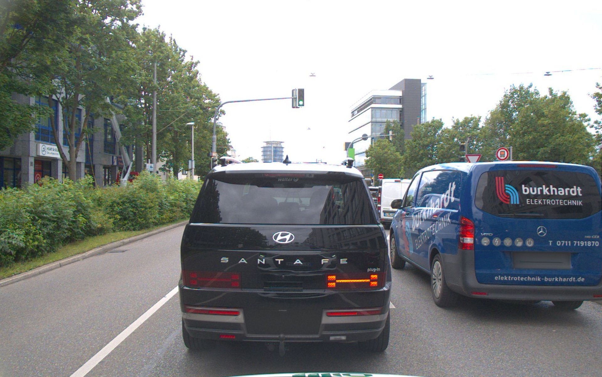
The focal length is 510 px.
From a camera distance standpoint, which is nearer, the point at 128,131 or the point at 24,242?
the point at 24,242

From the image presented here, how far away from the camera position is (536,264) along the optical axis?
5.77 meters

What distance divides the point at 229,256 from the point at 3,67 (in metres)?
20.2

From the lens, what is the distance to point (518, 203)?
5736mm

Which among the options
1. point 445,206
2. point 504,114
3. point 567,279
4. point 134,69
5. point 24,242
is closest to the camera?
point 567,279

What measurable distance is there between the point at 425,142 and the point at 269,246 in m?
62.0

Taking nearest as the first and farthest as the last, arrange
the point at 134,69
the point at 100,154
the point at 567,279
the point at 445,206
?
the point at 567,279 < the point at 445,206 < the point at 134,69 < the point at 100,154

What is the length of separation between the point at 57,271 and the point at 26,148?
23233mm

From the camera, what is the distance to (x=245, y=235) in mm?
3761

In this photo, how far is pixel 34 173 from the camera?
30240 millimetres

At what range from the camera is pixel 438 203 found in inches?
281

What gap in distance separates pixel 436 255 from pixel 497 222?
1.40 meters

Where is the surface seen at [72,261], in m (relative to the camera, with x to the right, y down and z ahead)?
(-5.01, 1.55, 10.86)

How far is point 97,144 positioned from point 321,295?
41065mm

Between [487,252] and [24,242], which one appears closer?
[487,252]

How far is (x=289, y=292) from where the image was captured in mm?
3862

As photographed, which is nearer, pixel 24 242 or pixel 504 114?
pixel 24 242

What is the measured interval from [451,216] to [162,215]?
572 inches

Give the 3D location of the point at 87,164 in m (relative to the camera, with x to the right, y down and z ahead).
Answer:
(-17.21, -1.54, 39.87)

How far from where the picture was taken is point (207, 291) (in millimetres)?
3856

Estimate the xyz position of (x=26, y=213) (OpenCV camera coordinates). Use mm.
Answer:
(-5664, 536, 10271)

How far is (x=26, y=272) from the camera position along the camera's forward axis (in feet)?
30.6

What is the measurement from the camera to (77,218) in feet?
41.9
